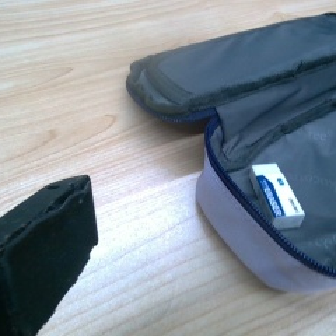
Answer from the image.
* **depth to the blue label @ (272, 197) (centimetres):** 16.3
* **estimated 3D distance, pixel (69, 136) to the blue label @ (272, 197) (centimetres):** 14.4
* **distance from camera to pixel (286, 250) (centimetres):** 12.6
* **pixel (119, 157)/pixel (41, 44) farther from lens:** pixel (41, 44)
